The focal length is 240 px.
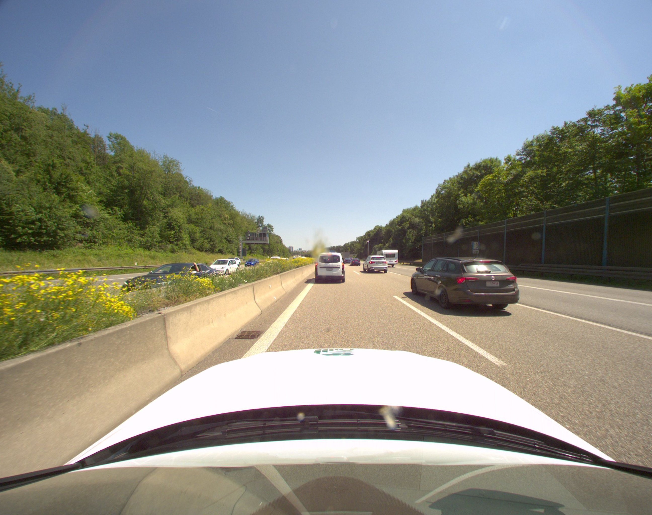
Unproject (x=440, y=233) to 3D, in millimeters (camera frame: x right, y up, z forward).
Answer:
(19000, 3781, 42236)

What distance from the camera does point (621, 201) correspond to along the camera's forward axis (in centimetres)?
1323

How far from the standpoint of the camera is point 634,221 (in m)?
12.6

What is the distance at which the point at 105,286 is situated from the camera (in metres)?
2.65

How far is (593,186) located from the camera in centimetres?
1704

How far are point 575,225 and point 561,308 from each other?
513 inches

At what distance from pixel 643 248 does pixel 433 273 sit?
1298 cm

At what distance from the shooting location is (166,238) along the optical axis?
45910 mm

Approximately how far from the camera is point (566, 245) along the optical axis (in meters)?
16.2

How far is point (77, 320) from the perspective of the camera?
2210 millimetres

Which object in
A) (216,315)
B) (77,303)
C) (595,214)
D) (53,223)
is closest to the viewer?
(77,303)

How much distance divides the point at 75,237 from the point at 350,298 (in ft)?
113

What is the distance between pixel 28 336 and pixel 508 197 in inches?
1315

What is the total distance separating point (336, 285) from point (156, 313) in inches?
415

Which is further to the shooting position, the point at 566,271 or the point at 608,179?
the point at 608,179

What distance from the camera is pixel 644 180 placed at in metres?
18.4

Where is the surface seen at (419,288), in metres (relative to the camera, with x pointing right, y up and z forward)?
(3.32, -1.18, 9.09)

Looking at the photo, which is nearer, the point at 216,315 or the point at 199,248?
the point at 216,315

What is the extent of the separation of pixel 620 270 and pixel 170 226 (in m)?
64.3

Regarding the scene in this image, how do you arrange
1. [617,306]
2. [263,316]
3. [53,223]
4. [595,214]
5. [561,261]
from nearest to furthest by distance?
[263,316]
[617,306]
[595,214]
[561,261]
[53,223]

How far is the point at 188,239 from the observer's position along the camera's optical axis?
167 ft

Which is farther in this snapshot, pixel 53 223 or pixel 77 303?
pixel 53 223

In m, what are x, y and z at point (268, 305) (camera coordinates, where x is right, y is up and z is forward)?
(-1.88, -1.48, 7.39)
